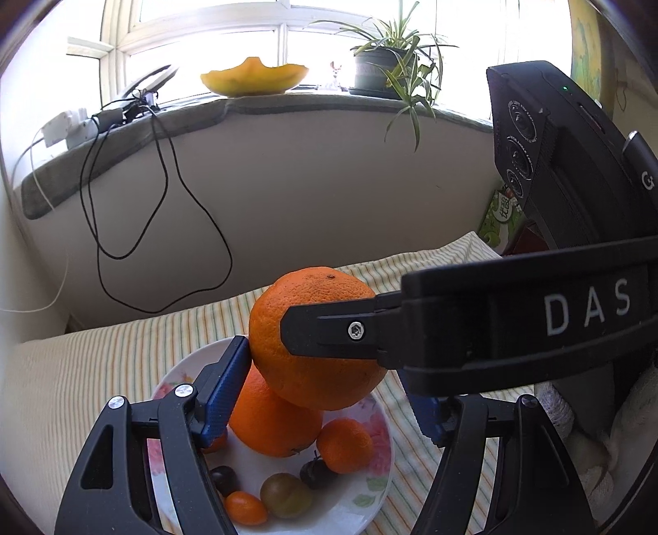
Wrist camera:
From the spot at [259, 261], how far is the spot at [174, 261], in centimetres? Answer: approx 16.3 centimetres
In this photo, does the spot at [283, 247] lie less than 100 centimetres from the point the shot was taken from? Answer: Yep.
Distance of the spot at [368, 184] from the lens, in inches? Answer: About 17.9 inches.
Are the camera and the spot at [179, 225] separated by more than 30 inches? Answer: Nope.
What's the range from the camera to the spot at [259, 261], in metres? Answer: The depth is 0.473 metres.
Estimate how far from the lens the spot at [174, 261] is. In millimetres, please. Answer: Looks like 390 millimetres.
